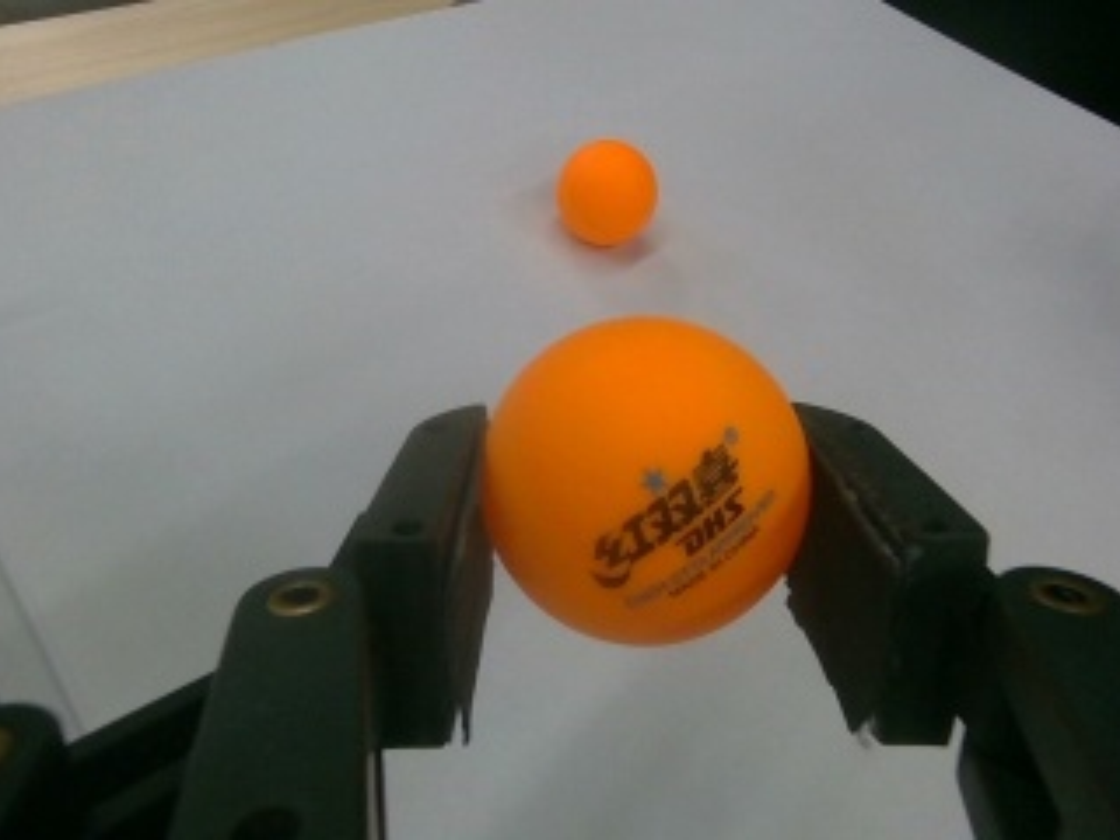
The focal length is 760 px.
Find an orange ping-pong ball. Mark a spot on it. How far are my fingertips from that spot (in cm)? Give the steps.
Where the fingertips would meet: pixel (629, 470), depth: about 11.4 cm
Orange ping-pong ball: pixel (649, 456), depth: about 6.9 cm
Forward = object depth - fingertip depth = 6.9 - 11.4 = -4.5 cm
Right of the fingertips: about -0.2 cm
Down from the fingertips: about -0.4 cm
Total distance = sqrt(forward^2 + right^2 + down^2) = sqrt((-4.5)^2 + (-0.2)^2 + (-0.4)^2) = 4.5 cm
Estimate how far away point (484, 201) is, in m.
0.315
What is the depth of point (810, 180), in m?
0.368
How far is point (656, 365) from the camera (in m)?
0.073
